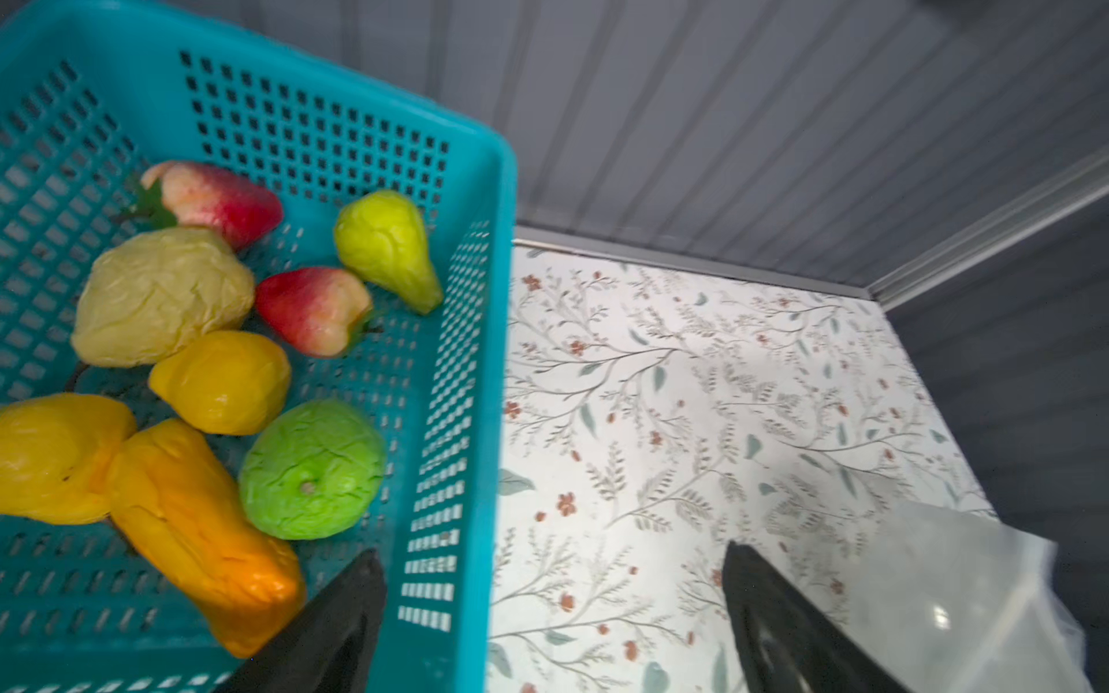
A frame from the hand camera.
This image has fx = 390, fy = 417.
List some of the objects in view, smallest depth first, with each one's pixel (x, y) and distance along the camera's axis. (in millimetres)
- orange toy vegetable: [177, 505], 185 mm
- green toy apple: [315, 470], 192 mm
- pale yellow toy potato: [148, 297], 204 mm
- yellow toy lemon: [223, 382], 205 mm
- teal plastic basket: [93, 93], 236 mm
- red toy strawberry: [172, 193], 240 mm
- red toy strawberry: [321, 312], 246 mm
- yellow toy lemon: [381, 236], 271 mm

